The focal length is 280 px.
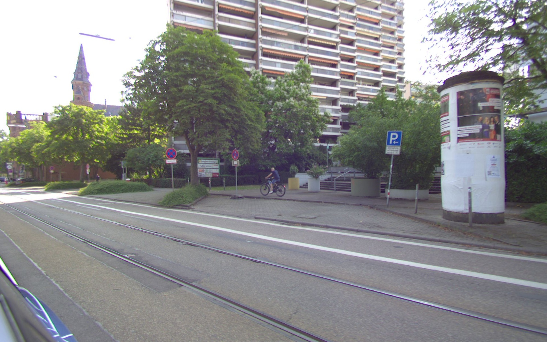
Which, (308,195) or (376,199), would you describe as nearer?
(376,199)

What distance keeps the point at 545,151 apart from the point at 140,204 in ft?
57.6

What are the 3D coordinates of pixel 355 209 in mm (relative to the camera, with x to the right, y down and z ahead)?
(3675, 1609, 12068)

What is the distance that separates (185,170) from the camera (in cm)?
3292

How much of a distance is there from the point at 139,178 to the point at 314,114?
78.7ft

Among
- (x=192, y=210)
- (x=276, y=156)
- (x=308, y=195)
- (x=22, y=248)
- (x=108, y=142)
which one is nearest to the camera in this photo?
(x=22, y=248)

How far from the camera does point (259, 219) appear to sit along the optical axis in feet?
33.5

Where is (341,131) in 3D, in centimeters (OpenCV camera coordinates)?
(1046, -544, 4134)

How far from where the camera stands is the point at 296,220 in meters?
9.59

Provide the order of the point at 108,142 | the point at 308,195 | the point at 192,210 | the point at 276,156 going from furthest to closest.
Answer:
the point at 108,142 > the point at 276,156 > the point at 308,195 > the point at 192,210

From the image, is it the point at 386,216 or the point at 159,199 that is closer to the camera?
the point at 386,216

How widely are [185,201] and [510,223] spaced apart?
40.7 feet

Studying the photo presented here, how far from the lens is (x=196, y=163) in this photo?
38288 millimetres

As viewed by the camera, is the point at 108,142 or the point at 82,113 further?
the point at 108,142

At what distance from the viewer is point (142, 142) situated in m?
37.3

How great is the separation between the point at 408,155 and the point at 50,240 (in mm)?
13968

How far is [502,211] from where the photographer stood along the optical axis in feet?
25.0

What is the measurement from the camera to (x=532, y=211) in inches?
267

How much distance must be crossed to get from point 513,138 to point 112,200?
21669mm

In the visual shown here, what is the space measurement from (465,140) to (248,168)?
24.0m

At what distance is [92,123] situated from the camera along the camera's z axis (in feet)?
116

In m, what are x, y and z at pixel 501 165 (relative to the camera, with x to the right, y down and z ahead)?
(6.22, -0.13, 7.62)

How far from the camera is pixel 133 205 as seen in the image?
56.7 ft
